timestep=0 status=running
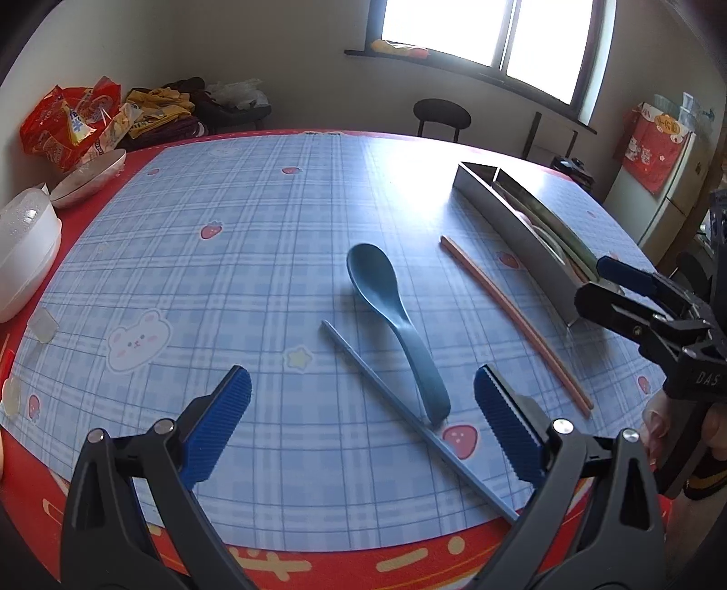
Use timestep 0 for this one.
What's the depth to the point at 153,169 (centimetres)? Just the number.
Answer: 37
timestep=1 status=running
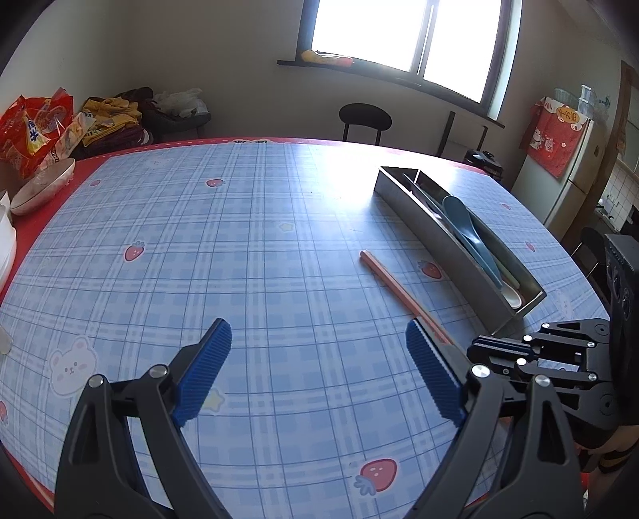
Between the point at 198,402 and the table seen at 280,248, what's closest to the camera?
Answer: point at 198,402
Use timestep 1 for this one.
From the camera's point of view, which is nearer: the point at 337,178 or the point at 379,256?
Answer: point at 379,256
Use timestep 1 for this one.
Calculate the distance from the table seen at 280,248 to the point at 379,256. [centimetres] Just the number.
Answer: 10
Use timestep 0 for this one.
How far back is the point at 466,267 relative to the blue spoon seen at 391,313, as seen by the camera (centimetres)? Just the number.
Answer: 6
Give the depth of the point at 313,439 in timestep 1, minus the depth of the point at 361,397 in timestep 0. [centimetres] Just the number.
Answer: -4
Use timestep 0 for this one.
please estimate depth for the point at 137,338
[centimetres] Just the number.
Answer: 17
